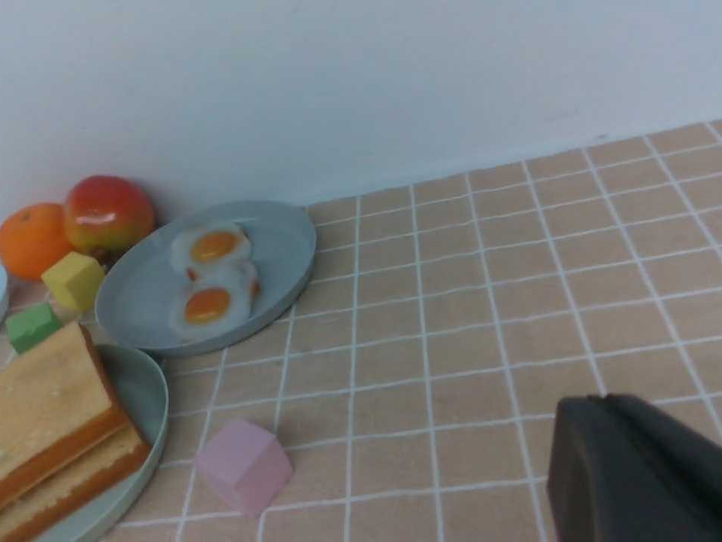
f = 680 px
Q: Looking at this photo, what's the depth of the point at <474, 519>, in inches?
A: Its depth is about 13.3 in.
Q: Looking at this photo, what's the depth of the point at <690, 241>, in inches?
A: Its depth is about 18.1 in.
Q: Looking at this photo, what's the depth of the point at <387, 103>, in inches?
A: Its depth is about 22.5 in.
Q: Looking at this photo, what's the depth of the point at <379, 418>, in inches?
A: Its depth is about 15.9 in.
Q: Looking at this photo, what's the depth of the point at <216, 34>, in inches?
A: Its depth is about 21.2 in.
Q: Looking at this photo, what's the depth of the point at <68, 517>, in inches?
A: Its depth is about 15.6 in.
